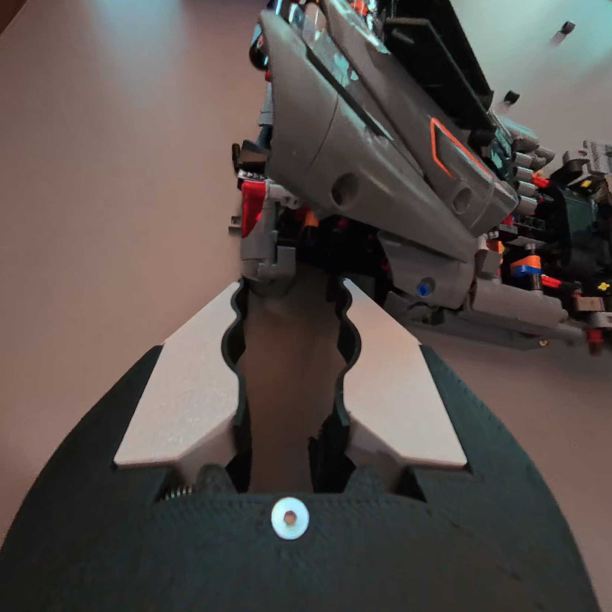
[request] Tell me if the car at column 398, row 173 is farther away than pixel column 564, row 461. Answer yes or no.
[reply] no
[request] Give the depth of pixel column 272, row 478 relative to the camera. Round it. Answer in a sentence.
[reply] Seen from the camera, pixel column 272, row 478 lies at a depth of 13 centimetres.
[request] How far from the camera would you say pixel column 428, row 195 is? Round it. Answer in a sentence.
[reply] From the lens, pixel column 428, row 195 is about 11 centimetres away.
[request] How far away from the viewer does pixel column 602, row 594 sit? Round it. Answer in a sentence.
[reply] Seen from the camera, pixel column 602, row 594 lies at a depth of 15 centimetres.
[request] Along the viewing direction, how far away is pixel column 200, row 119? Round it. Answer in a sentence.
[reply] Relative to the camera, pixel column 200, row 119 sits at a depth of 18 centimetres.
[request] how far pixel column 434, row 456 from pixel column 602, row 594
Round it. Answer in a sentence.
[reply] The segment joining pixel column 434, row 456 and pixel column 602, row 594 has a length of 19 centimetres.
